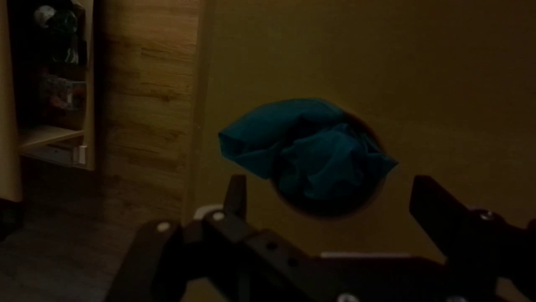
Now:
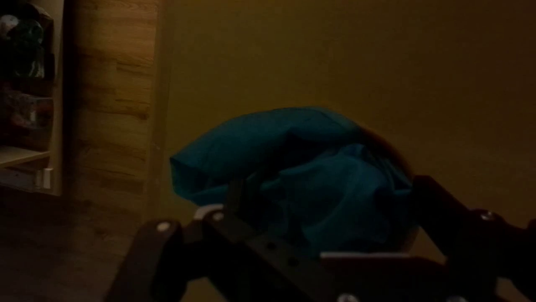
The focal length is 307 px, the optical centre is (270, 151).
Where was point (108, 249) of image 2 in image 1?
[136, 219]
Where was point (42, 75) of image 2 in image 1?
[76, 61]
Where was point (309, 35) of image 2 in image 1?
[316, 40]
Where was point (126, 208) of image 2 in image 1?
[151, 182]
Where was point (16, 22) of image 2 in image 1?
[52, 12]
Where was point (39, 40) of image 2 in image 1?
[74, 29]
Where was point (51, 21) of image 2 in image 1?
[83, 10]
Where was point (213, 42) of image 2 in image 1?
[241, 44]
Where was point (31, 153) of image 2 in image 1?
[69, 132]
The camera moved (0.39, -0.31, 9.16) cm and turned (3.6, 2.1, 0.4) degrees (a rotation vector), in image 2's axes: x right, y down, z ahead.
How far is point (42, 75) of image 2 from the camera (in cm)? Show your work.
Match in image 1: (76, 61)
Lens distortion: small
Without the rotation = (76, 61) rotated by (-3.6, -2.1, -0.4) degrees = (63, 81)
Disparity in x = 63 - 42 = 21 px
Pixels from centre = 63 - 270 = -207 px
Depth = (focal length * move right - pixels from centre * move ahead) / disparity = (307 * 0.39 - (-207) * 9.16) / 21 = (119.73 - (-1896.12)) / 21 = 2015.85 / 21 = 96.0 cm
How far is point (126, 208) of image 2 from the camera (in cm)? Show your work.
Match in image 1: (151, 182)
Lens distortion: small
Without the rotation = (151, 182) rotated by (-3.6, -2.1, -0.4) degrees = (137, 203)
Disparity in x = 137 - 126 = 11 px
Pixels from centre = 137 - 270 = -133 px
Depth = (focal length * move right - pixels from centre * move ahead) / disparity = (307 * 0.39 - (-133) * 9.16) / 11 = (119.73 - (-1218.28)) / 11 = 1338.01 / 11 = 121.6 cm
